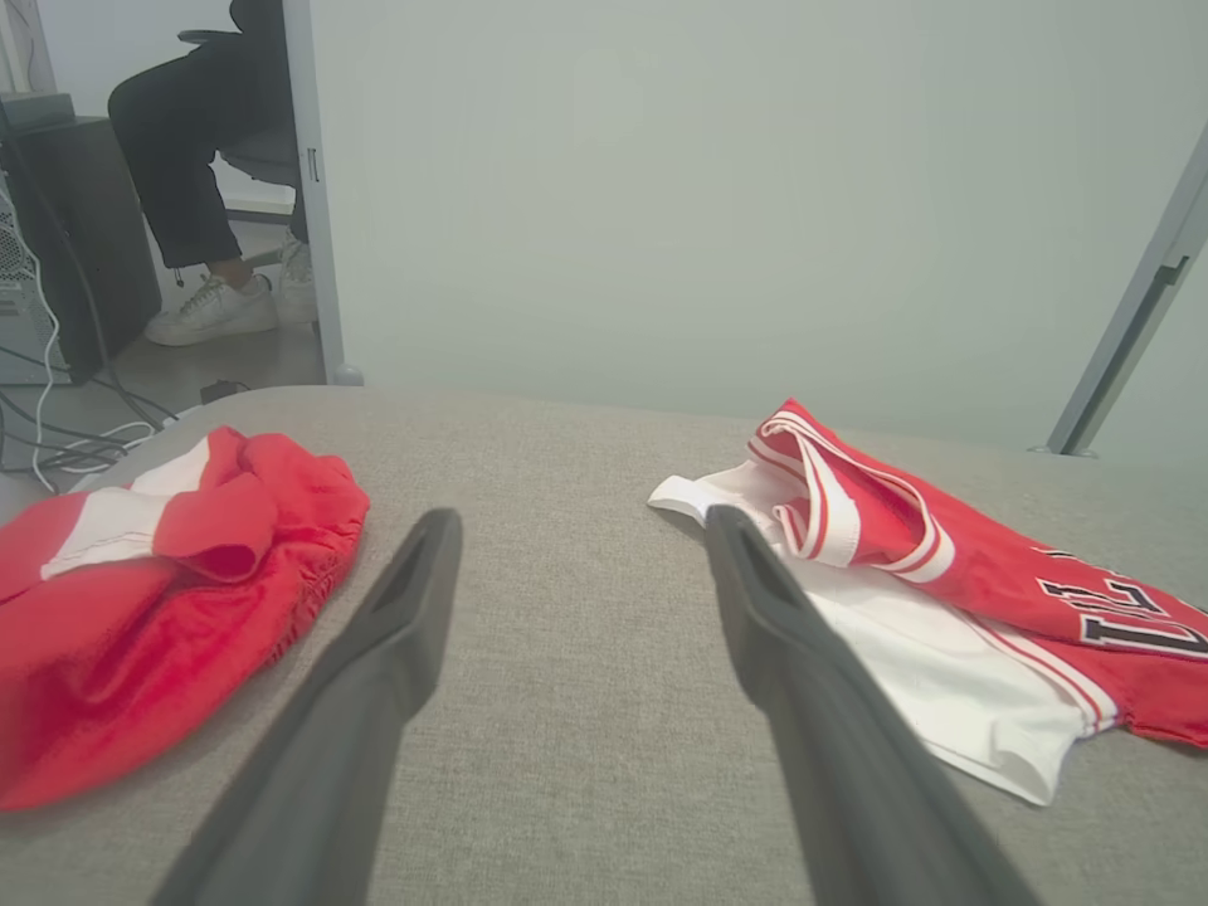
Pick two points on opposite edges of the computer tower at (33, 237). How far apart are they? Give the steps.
Physical size ≈ 45.1 cm
Endpoints: (0, 141), (83, 380)
Size in the image = √((83 - 0)² + (380 - 141)²) = 253 px
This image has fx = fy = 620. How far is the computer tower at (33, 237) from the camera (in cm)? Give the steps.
Distance from the camera = focal length × physical size / size in the image = 620 × 45.1 / 253 = 110.5 cm
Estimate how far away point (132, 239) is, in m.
1.420
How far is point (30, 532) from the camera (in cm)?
25.0
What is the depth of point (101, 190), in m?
1.292
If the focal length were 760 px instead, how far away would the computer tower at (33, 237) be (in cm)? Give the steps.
Distance from the camera = focal length × physical size / size in the image = 760 × 45.1 / 253 = 135.5 cm
